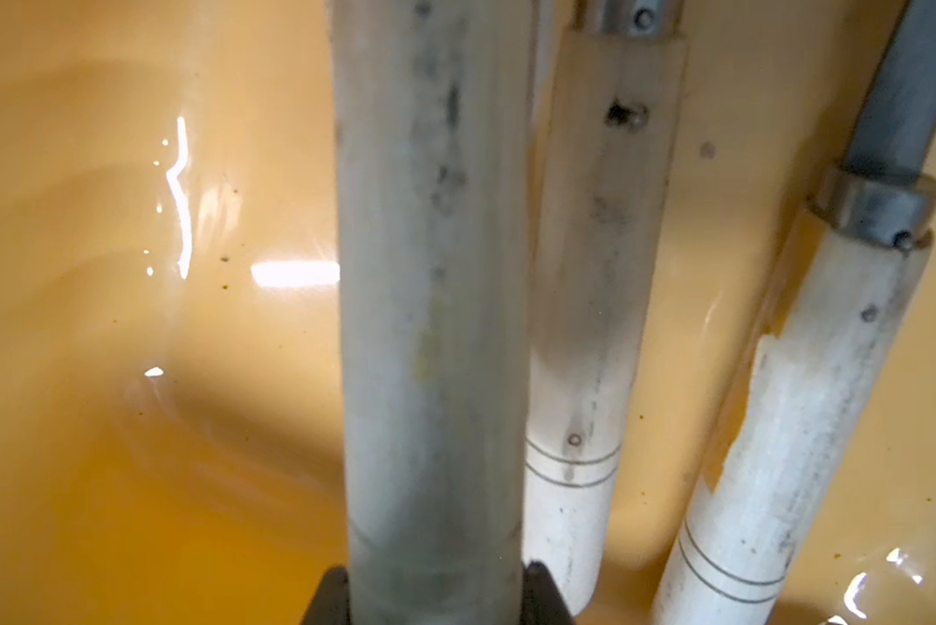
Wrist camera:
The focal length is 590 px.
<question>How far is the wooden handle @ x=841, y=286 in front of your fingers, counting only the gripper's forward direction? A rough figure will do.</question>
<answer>Approximately 3 centimetres</answer>
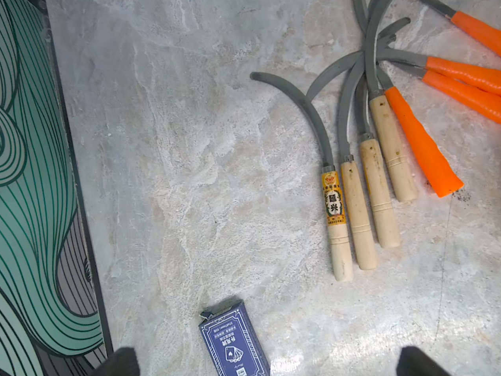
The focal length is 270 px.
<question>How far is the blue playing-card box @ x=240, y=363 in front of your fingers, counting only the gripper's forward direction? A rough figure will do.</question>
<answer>Approximately 15 centimetres</answer>
